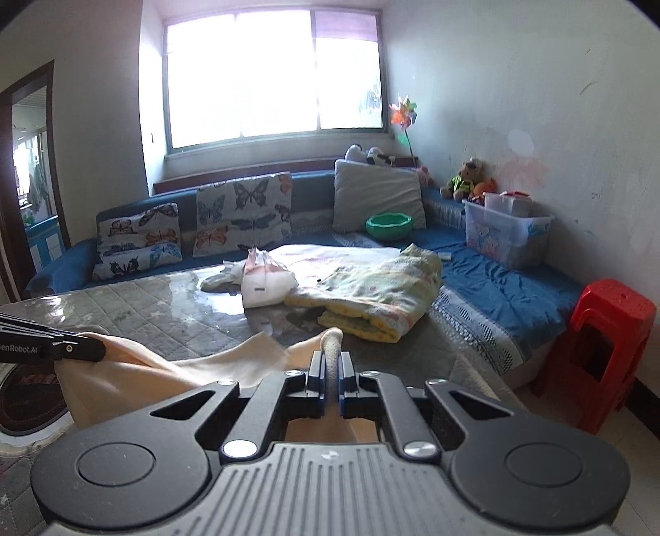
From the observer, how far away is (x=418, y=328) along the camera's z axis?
0.385 meters

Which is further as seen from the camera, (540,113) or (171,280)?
(540,113)

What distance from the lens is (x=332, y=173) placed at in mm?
1963

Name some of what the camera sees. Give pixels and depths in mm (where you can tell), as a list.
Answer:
- blue sofa (495, 271): 1191 mm
- red stool (606, 351)
- cream garment (123, 371)
- clear storage box (507, 235)

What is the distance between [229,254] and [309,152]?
51.64 inches

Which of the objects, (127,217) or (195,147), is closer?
(127,217)

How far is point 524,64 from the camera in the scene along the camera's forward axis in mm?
1003

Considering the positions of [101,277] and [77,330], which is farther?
[101,277]

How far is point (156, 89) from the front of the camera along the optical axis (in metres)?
1.844

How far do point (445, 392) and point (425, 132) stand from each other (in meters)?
2.436

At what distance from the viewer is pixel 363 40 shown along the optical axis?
7.281 feet

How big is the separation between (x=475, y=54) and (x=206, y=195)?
6.161 feet

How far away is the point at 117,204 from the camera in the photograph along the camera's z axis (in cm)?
175.1

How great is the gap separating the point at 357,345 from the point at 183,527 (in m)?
0.340

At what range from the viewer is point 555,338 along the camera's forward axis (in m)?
0.884

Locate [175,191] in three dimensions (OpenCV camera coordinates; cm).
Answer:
(-109.7, -66.8, 192.5)

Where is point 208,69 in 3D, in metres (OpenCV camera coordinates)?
(-1.071, -1.913, 2.080)

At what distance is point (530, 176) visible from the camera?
1.236m
